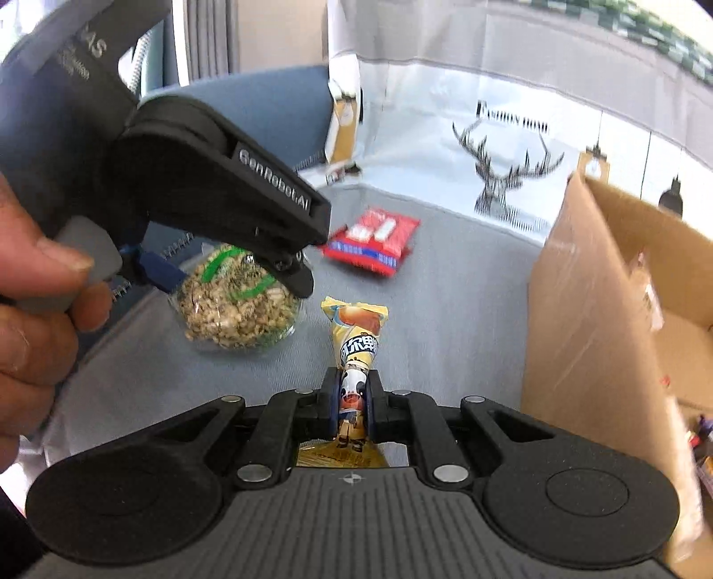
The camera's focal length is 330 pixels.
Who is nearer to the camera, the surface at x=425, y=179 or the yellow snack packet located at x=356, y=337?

The yellow snack packet located at x=356, y=337

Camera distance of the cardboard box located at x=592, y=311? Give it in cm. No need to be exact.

15 centimetres

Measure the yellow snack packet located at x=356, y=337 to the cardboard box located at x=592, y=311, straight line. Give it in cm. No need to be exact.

13 centimetres

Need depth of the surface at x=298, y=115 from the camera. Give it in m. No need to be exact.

0.40 metres

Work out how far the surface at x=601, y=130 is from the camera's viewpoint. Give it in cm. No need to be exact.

38 centimetres

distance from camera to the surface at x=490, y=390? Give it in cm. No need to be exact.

22 centimetres

